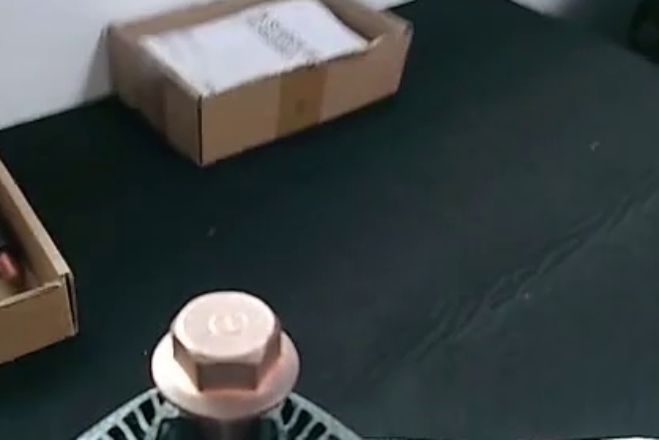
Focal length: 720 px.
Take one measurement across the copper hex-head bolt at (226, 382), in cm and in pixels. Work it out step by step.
True span ≈ 2.1 cm
Edges: (180, 409), (293, 346)
Apparent span = sqrt((293 - 180)^2 + (409 - 346)^2) = 129 px
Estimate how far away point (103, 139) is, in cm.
50.6
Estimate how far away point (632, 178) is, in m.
0.519
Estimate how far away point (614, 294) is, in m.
0.437
